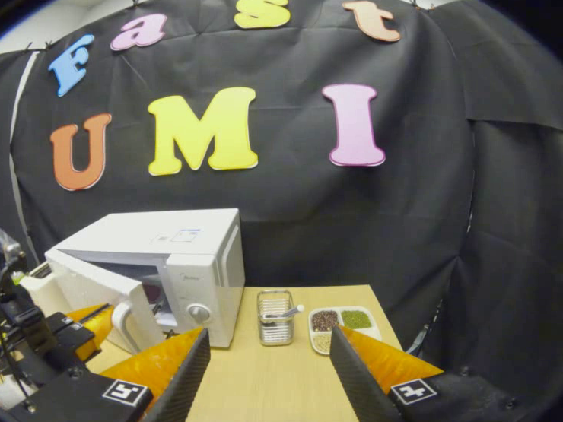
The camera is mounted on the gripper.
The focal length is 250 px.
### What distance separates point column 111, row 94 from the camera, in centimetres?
About 62.6 cm.

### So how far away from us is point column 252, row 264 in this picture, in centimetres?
The camera is 81.9 cm from point column 252, row 264.

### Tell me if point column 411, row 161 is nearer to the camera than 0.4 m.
No

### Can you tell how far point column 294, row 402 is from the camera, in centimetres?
The camera is 29.3 cm from point column 294, row 402.

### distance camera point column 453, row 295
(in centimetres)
Somewhere near 73.4 cm.

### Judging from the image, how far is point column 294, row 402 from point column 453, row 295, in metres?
They're about 0.802 m apart.

